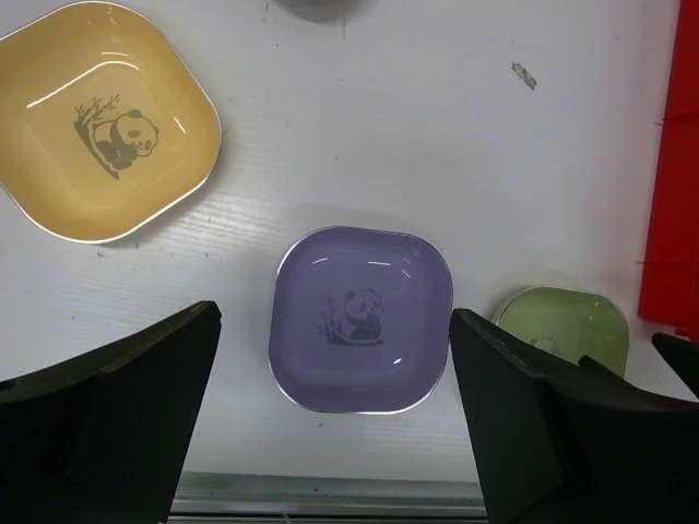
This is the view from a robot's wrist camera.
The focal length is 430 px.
Suppose a robot must pull the yellow dish at (110, 128), not push it, so it ends up further off-centre in the image. Which side of the yellow dish at (110, 128) should the gripper hold, right or left? Left.
Which side border of the image, left or right, has less space between it and the yellow dish at (110, 128)? Left.
